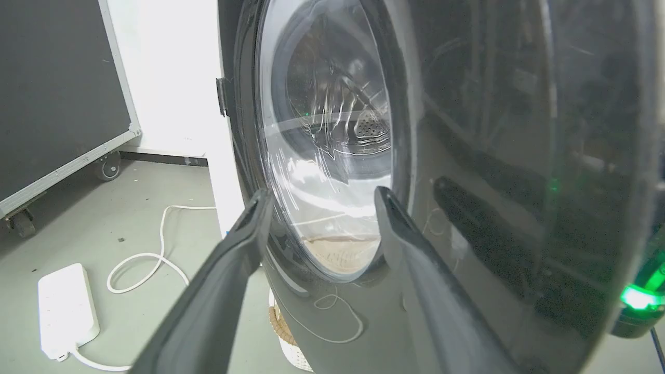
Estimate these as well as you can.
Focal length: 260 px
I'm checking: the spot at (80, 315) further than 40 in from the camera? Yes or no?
No.

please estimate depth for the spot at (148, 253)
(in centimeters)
Depth: 71.5 cm.

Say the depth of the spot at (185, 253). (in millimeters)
727 mm, roughly.

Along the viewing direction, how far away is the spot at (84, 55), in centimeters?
Approximately 80.8 cm.

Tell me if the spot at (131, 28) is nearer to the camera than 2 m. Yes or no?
Yes.

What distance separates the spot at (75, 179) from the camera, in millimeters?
1031 mm, roughly.

